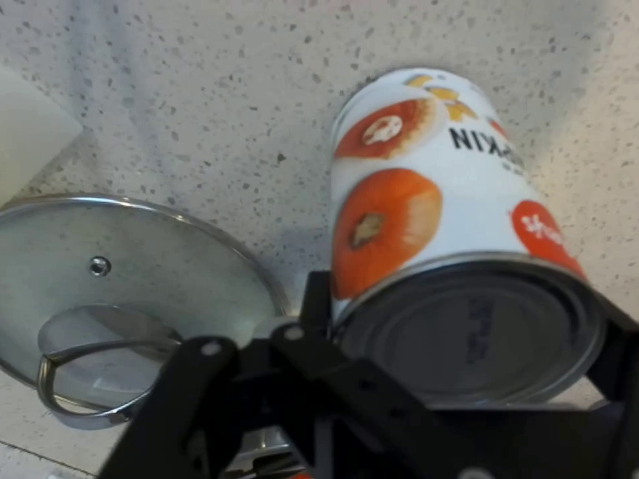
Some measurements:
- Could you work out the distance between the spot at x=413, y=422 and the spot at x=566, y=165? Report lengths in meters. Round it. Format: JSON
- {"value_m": 0.18}
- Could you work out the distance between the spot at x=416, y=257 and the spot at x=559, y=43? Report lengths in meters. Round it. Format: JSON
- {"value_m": 0.13}
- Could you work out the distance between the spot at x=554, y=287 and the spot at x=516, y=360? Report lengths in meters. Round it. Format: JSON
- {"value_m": 0.03}
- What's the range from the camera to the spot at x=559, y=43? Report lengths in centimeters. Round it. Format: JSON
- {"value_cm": 19}
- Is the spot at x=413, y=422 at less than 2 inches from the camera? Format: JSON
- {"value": false}
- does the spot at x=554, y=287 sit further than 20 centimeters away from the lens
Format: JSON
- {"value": false}
